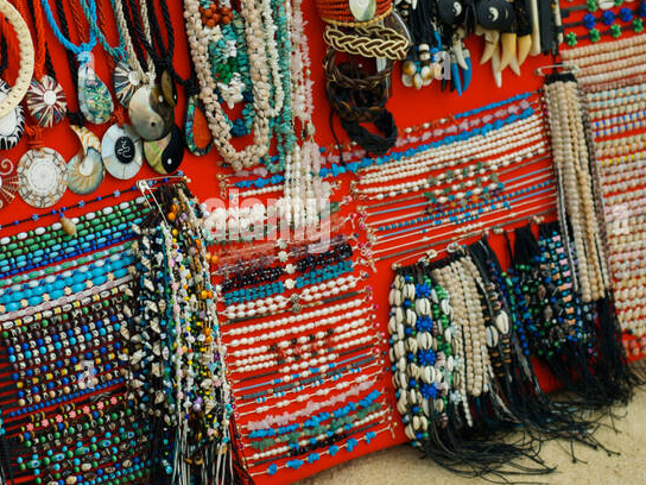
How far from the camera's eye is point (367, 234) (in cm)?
258

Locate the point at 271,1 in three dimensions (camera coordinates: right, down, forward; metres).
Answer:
(-0.09, -0.43, 2.37)

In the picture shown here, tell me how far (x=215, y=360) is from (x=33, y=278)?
362 mm

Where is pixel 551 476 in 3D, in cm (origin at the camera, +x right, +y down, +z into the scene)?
(46, 47, 262)

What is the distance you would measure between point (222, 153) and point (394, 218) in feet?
1.35

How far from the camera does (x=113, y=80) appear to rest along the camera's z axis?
2268 millimetres

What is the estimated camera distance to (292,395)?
2507 millimetres

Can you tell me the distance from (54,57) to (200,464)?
0.78m

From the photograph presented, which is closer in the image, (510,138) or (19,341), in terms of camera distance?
(19,341)

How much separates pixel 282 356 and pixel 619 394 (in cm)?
79

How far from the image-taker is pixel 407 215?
8.58ft

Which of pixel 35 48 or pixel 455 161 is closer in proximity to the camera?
pixel 35 48

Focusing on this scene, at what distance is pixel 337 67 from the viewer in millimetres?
2445

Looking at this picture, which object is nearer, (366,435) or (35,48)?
(35,48)

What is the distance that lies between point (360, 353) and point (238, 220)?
379mm

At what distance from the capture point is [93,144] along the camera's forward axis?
2.26 metres

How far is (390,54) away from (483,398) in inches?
30.2

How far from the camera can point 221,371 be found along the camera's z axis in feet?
7.76

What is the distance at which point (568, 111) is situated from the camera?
272 centimetres

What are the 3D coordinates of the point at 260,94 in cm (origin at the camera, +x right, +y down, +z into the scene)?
(-11, -27, 238)

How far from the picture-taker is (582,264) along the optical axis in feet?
9.07
